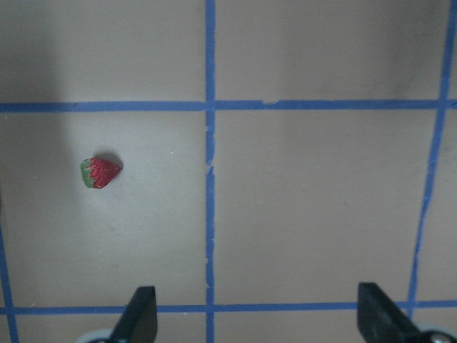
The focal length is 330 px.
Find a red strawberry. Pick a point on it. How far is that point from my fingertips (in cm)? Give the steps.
Where the fingertips would meet: pixel (254, 292), depth ≈ 16.0 cm
Red strawberry: pixel (98, 171), depth ≈ 34.5 cm
Ahead = object depth - fingertip depth = 34.5 - 16.0 = 18.5 cm
Right of the fingertips ≈ -14.8 cm
Down from the fingertips ≈ -5.9 cm
Distance = sqrt(ahead^2 + right^2 + down^2) = sqrt(18.5^2 + (-14.8)^2 + (-5.9)^2) = 24.4 cm
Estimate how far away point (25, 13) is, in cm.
33.4
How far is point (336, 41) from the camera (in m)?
0.348
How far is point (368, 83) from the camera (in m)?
0.358
